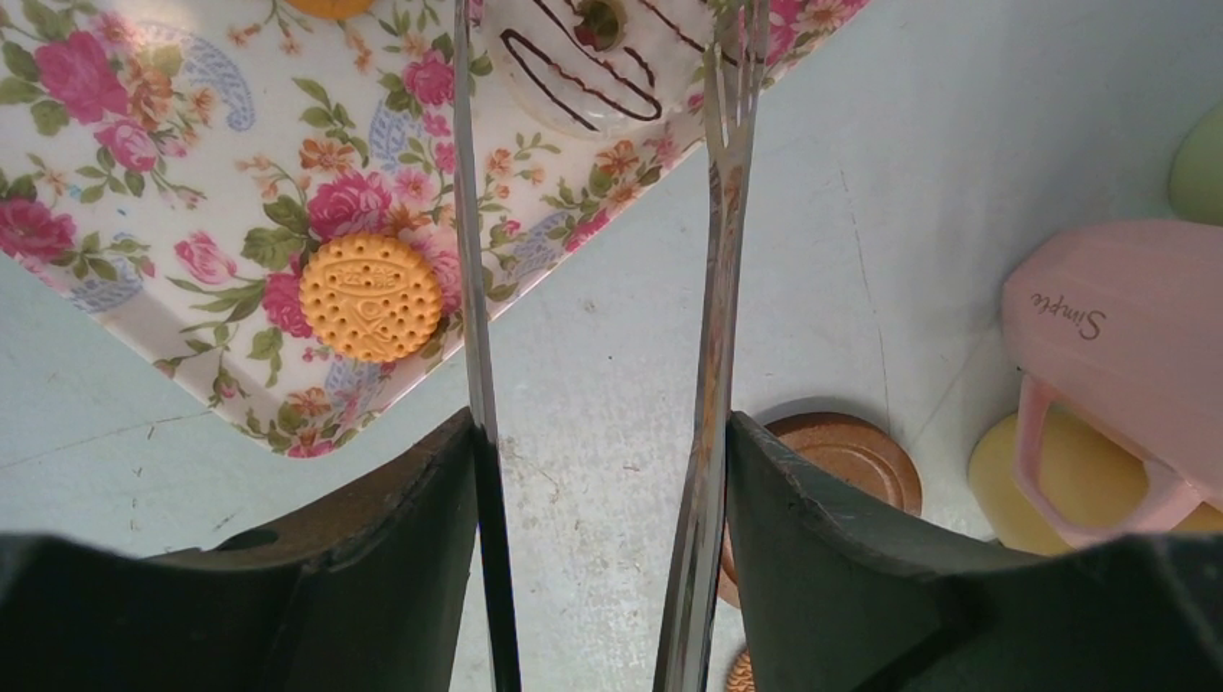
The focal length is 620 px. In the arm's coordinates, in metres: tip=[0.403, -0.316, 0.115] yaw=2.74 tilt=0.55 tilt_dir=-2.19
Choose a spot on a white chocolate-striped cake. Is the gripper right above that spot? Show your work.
White chocolate-striped cake: at (577, 71)
Going straight down, the gripper lands at: (574, 304)
Gap right in the picture ~ 0.000 m
Gap up in the picture ~ 0.082 m
Picture right, in the arm's axes = (cos(yaw), sin(yaw)) = (cos(2.74), sin(2.74)) = (-0.920, 0.391)
Picture up, in the arm's axes = (-sin(yaw), cos(yaw)) = (-0.391, -0.920)
Move = gap right * picture right + gap up * picture up = 0.000 * (-0.920, 0.391) + 0.082 * (-0.391, -0.920) = (-0.032, -0.075) m
New position = tip + move = (0.403, -0.316) + (-0.032, -0.075) = (0.371, -0.391) m
Distance to move = sqrt((-0.032)**2 + (-0.075)**2) = 0.082 m
Lined up (within 0.02 m)? 0.082 >= 0.02, so no
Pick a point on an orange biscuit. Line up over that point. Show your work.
Orange biscuit: at (374, 296)
Going straight down, the gripper lands at: (574, 304)
Gap right in the picture ~ -0.072 m
Gap up in the picture ~ 0.010 m
Picture right, in the arm's axes = (cos(yaw), sin(yaw)) = (cos(2.74), sin(2.74)) = (-0.920, 0.391)
Picture up, in the arm's axes = (-sin(yaw), cos(yaw)) = (-0.391, -0.920)
Move = gap right * picture right + gap up * picture up = -0.072 * (-0.920, 0.391) + 0.010 * (-0.391, -0.920) = (0.062, -0.037) m
New position = tip + move = (0.403, -0.316) + (0.062, -0.037) = (0.465, -0.353) m
Distance to move = sqrt(0.062**2 + (-0.037)**2) = 0.072 m
Lined up before moving (within 0.02 m)? 0.072 >= 0.02, so no
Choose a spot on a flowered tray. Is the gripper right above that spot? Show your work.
Flowered tray: at (175, 144)
Going straight down, the gripper lands at: (574, 304)
Gap right in the picture ~ -0.130 m
Gap up in the picture ~ 0.061 m
Picture right, in the arm's axes = (cos(yaw), sin(yaw)) = (cos(2.74), sin(2.74)) = (-0.920, 0.391)
Picture up, in the arm's axes = (-sin(yaw), cos(yaw)) = (-0.391, -0.920)
Move = gap right * picture right + gap up * picture up = -0.130 * (-0.920, 0.391) + 0.061 * (-0.391, -0.920) = (0.096, -0.107) m
New position = tip + move = (0.403, -0.316) + (0.096, -0.107) = (0.499, -0.423) m
Distance to move = sqrt(0.096**2 + (-0.107)**2) = 0.144 m
Lined up (within 0.02 m)? 0.144 >= 0.02, so no
